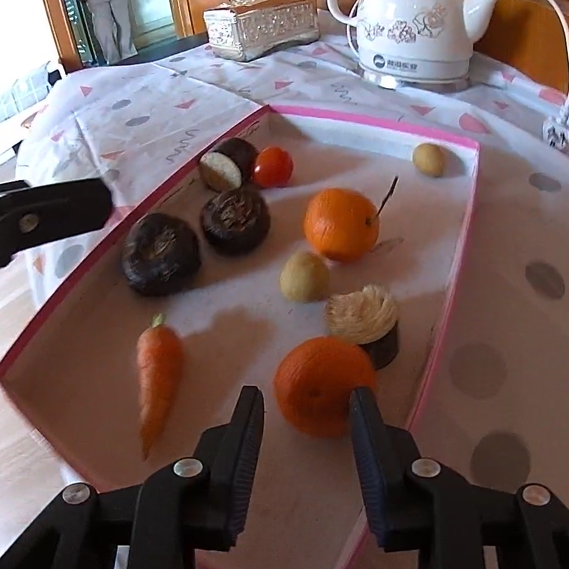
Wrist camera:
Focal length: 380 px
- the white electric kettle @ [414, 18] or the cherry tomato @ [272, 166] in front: cherry tomato
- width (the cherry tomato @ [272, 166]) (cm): 3
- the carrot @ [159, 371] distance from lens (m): 0.15
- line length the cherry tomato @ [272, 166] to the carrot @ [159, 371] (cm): 15
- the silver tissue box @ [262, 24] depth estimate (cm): 47
